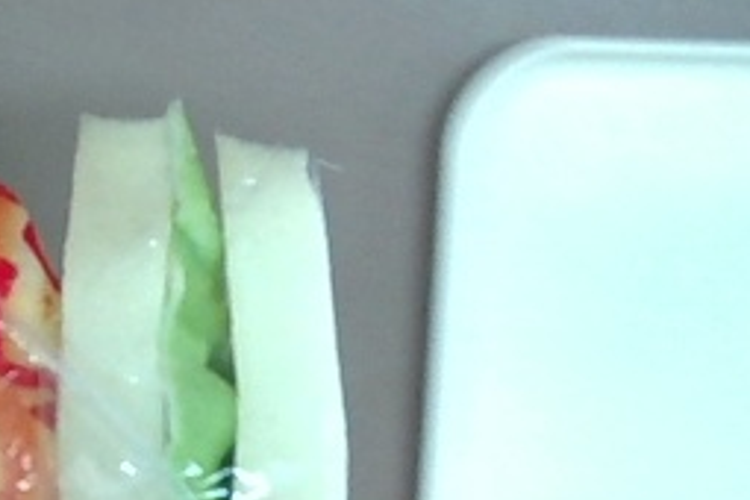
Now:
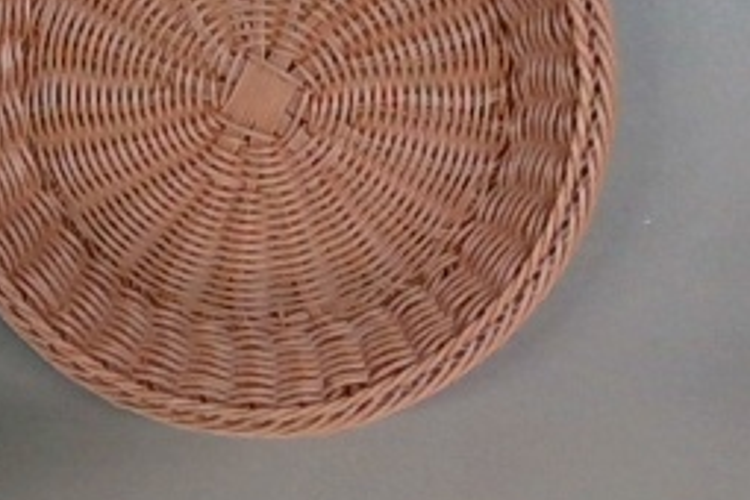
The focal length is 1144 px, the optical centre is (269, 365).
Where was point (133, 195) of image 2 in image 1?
out of view
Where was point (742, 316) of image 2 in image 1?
out of view
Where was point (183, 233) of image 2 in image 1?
out of view
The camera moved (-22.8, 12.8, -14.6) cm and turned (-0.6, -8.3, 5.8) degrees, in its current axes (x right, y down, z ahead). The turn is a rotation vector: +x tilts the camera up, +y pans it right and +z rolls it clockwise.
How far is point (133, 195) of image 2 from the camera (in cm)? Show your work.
Match in image 1: out of view, so can't triangulate
Estimated depth: about 53.0 cm
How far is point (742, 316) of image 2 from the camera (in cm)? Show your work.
Match in image 1: out of view, so can't triangulate
Estimated depth: about 54.3 cm
